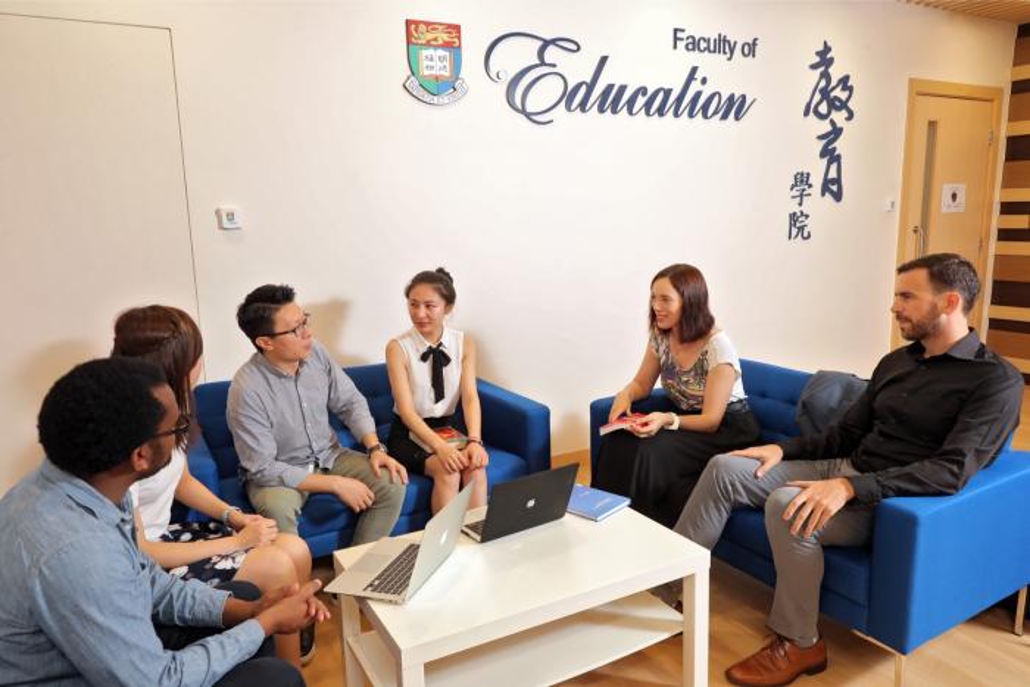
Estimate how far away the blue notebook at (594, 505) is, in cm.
219.3
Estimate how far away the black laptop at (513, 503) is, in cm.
200.0
